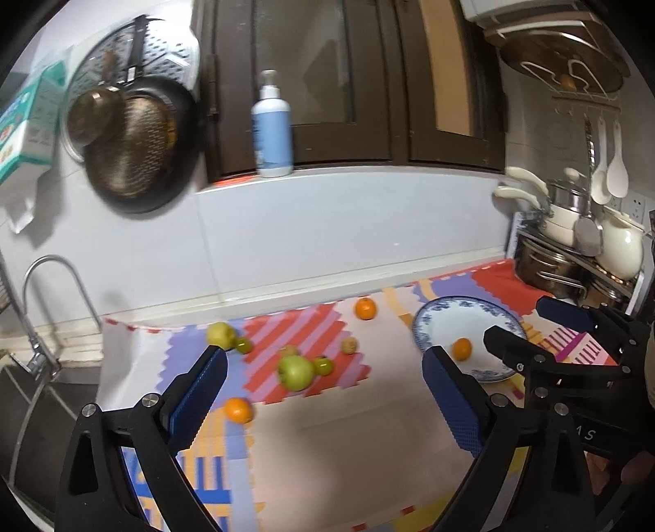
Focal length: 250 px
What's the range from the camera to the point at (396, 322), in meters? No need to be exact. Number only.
0.43
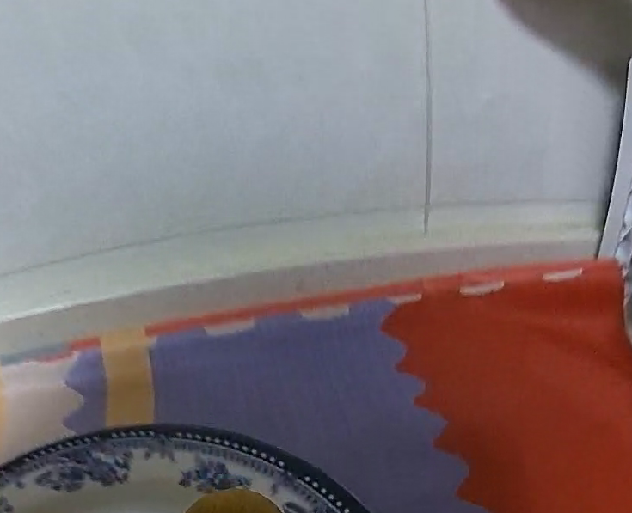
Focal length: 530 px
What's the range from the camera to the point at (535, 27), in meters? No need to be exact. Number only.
0.26
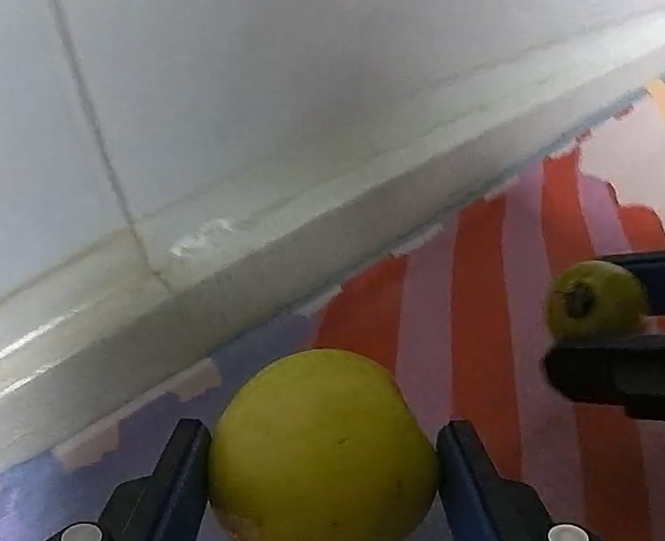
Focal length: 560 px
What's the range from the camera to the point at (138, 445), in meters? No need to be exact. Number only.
0.16
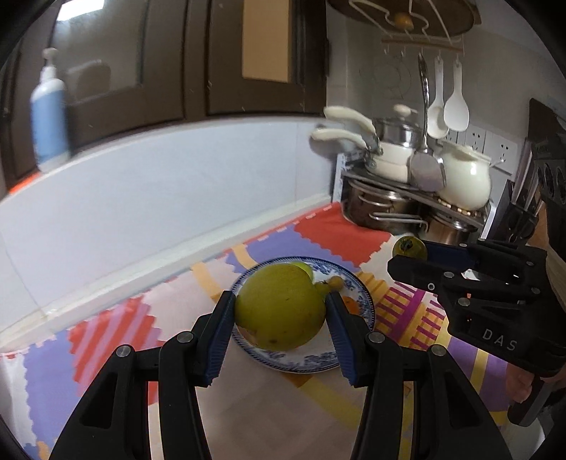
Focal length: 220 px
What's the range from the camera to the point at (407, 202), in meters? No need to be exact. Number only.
0.45
